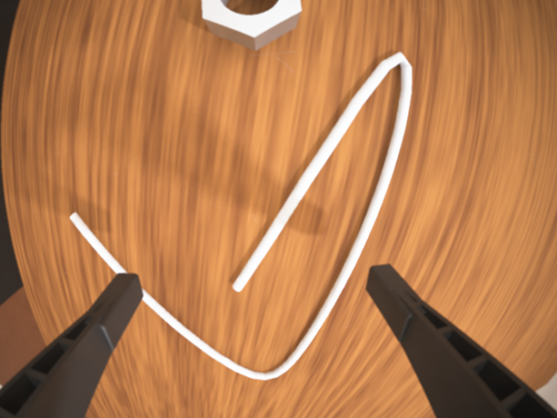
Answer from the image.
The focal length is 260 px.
[request] From the camera's point of view, which is nearer: the point at column 107, row 157 or the nut at column 251, row 26? Tell me briefly.
[reply] The nut at column 251, row 26 sits closer.
[request] What's the as-the-crow-flies distance from the point at column 179, row 20 to the nut at column 251, row 26? In inches, please. Tell me briefly.
[reply] It comes to 1.7 inches.
[request] Please compare the point at column 80, row 222 and the point at column 418, row 270 and say which is nearer to the camera. Tell me briefly.
[reply] the point at column 80, row 222
[request] Which would the camera see as farther away: the point at column 278, row 353 or the point at column 264, row 14? Tell me briefly.
[reply] The point at column 278, row 353 is more distant.
[request] How far away from the viewer does the point at column 179, row 20 sit? In inches, please. Tell me briefly.
[reply] Depth: 3.7 inches.
[request] Where along the depth axis is the point at column 225, row 173, counting from the camera? In inches, please. Tell me briefly.
[reply] I'd estimate 4.7 inches.
[request] Please determine how far apart the point at column 80, row 222 and the point at column 418, row 270 are. In inches, please. Tell me briefly.
[reply] approx 8.1 inches
